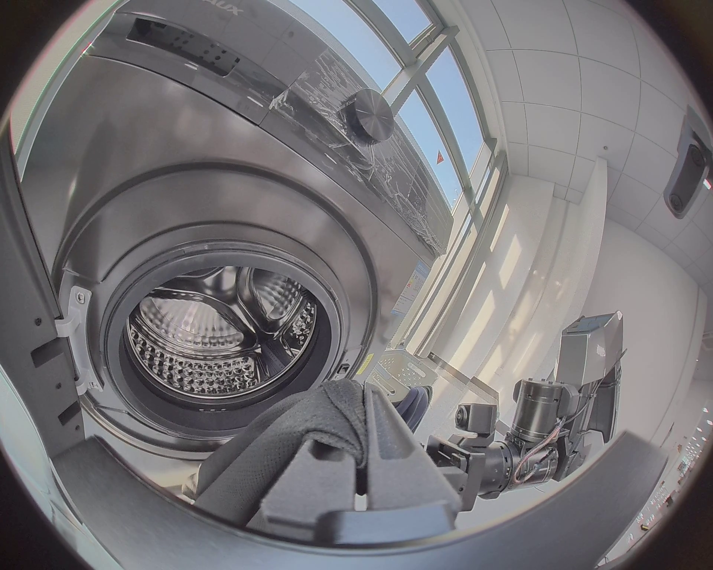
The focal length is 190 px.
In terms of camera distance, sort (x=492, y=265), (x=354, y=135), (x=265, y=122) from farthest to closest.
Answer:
(x=492, y=265) → (x=354, y=135) → (x=265, y=122)

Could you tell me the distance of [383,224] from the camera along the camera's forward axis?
247mm

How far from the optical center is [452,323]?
2.241 meters

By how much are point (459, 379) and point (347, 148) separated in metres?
2.619

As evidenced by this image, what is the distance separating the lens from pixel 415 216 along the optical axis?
0.876 ft

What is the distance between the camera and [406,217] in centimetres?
26.4

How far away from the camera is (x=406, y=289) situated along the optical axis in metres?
0.355

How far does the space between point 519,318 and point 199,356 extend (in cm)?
288.3

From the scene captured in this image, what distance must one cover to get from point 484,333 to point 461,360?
43.2 centimetres

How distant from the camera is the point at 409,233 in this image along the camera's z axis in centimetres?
28.8

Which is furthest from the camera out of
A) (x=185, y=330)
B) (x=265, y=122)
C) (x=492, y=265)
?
(x=492, y=265)

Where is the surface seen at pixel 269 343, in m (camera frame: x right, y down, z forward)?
(-0.263, 0.179, 0.540)

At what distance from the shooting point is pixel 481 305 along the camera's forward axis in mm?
2100

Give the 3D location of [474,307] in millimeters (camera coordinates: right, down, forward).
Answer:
(1454, 291, 2145)

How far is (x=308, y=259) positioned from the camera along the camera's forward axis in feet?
0.702

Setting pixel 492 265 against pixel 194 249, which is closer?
pixel 194 249

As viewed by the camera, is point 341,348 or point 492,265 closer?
point 341,348

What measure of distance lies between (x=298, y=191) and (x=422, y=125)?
1.565 m

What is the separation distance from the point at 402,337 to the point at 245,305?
196.4 centimetres

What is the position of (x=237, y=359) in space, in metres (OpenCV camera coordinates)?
(-0.345, 0.217, 0.479)

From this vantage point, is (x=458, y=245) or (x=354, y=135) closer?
(x=354, y=135)

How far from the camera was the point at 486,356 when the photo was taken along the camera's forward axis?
6.788ft

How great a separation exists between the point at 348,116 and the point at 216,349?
0.592 meters
